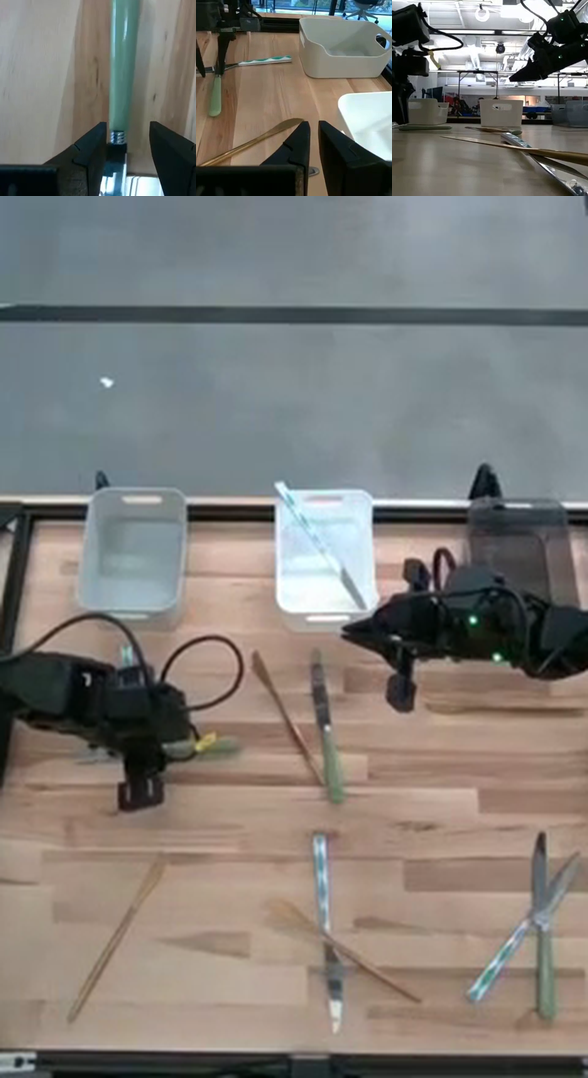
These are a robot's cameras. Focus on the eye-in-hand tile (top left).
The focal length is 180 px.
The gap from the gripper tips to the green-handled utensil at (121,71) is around 3.7 cm.
